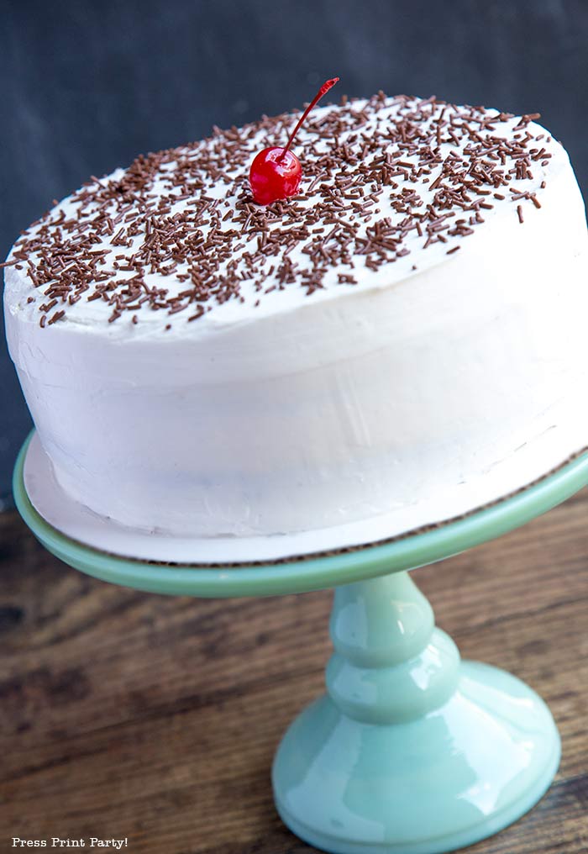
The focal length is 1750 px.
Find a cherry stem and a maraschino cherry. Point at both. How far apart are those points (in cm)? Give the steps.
Cherry stem: pixel (308, 110), depth ≈ 64.2 cm
Maraschino cherry: pixel (280, 164), depth ≈ 64.3 cm
Difference in the image plane ≈ 2.2 cm
Depth difference = 64.3 − 64.2 = 0.1 cm
Total distance = √(difference in the image plane² + depth difference²) = √(2.2² + 0.1²) = 2.2 cm
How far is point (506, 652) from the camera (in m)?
0.792
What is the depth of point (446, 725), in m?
0.722
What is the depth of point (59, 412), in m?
0.635
